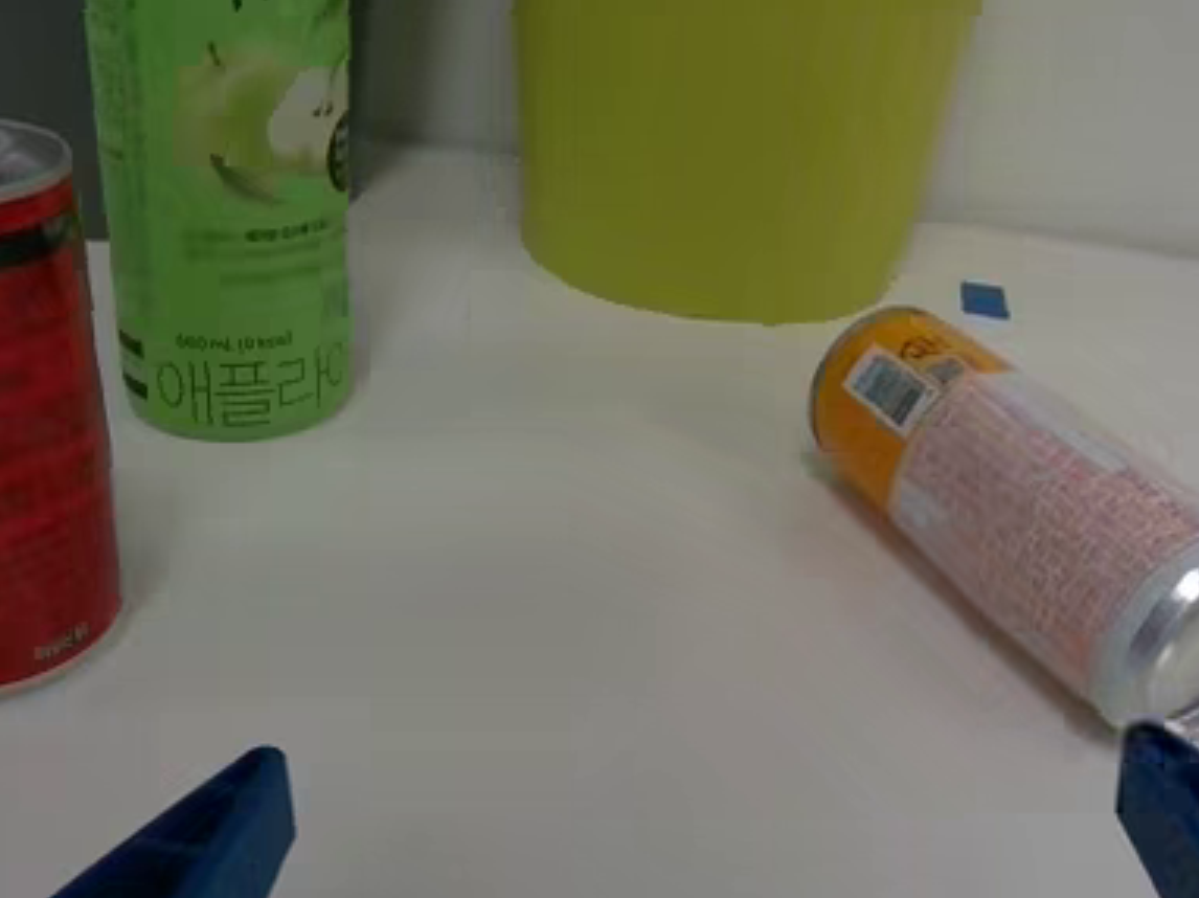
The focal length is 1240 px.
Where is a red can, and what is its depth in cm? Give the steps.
Position in the image: (39, 569)
Edges: (39, 130), (39, 679)
Size in the image = 679 - 130 = 549 px
Physical size ≈ 10.9 cm
Distance = focal length · physical size / size in the image = 1240 · 10.9 / 549 = 24.6 cm
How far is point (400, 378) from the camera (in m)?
0.393
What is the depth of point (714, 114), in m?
0.426
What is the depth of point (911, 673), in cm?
29.2
